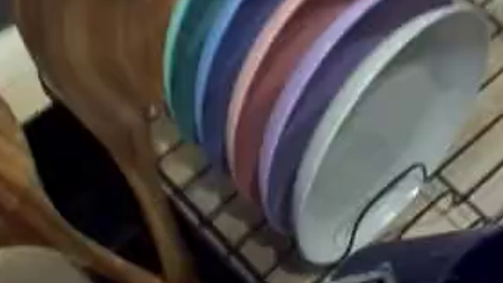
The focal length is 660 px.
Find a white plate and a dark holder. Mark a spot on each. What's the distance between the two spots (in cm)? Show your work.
White plate: at (398, 107), depth ≈ 40.7 cm
Dark holder: at (93, 202), depth ≈ 42.2 cm
Difference in the image plane ≈ 20.0 cm
Depth difference = 42.2 − 40.7 = 1.5 cm
Straight-line distance = √(difference in the image plane² + depth difference²) = √(20.0² + 1.5²) = 20.1 cm
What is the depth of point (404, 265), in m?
0.19
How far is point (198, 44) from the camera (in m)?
0.35
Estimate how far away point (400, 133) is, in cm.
43.0
